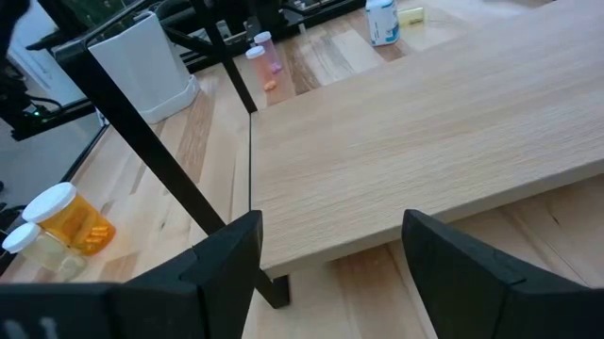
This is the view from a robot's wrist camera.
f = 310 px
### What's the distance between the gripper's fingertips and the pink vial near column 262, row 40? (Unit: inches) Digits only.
16.2

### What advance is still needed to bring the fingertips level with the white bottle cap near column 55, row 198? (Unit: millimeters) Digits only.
159

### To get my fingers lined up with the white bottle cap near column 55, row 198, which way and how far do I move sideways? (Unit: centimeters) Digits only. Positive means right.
-24.5

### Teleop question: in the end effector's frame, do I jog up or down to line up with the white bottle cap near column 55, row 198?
down

